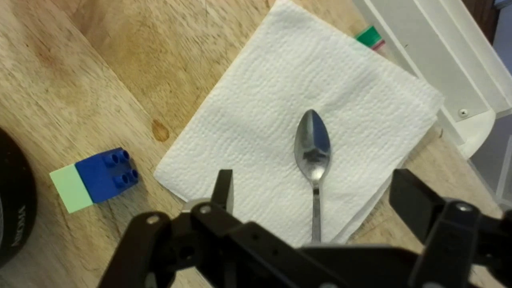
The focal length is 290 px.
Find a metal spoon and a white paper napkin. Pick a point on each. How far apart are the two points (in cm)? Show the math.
Metal spoon: pixel (313, 148), depth: about 20.6 cm
White paper napkin: pixel (256, 116), depth: about 21.9 cm
Gap across the image: about 4.6 cm
Depth gap = 21.9 - 20.6 = 1.3 cm
Straight-line distance = sqrt(gap across the image^2 + depth gap^2) = sqrt(4.6^2 + 1.3^2) = 4.8 cm
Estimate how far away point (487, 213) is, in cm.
22.3
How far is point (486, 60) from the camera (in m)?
0.311
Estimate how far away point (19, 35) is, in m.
0.224
